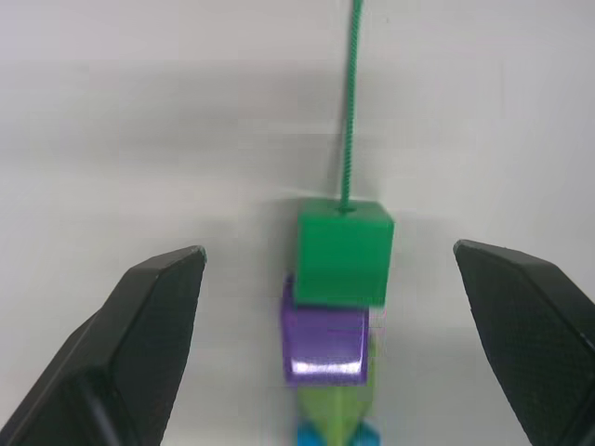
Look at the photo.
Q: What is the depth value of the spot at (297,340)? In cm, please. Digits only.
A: 12.8
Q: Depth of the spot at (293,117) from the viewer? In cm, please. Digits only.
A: 13.3
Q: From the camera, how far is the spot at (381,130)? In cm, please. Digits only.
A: 13.2
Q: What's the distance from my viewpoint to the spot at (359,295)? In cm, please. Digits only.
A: 11.7
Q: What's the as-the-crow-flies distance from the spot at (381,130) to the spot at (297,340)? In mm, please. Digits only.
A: 81
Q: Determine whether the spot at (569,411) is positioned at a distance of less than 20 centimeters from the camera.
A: Yes.
